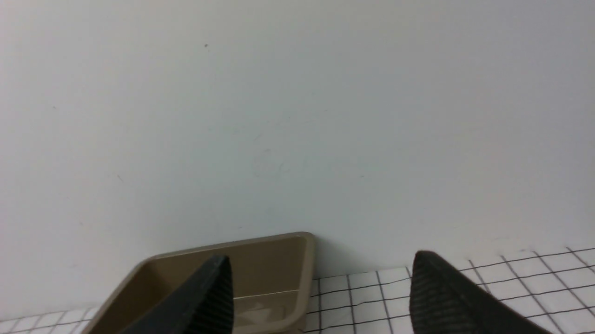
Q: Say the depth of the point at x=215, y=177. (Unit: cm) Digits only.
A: 66
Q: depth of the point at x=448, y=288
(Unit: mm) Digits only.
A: 91
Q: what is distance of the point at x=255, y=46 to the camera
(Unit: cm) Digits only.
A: 58
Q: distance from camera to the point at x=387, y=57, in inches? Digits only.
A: 22
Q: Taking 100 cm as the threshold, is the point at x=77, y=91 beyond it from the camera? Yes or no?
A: no
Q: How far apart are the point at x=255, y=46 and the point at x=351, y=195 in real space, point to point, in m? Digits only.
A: 0.26
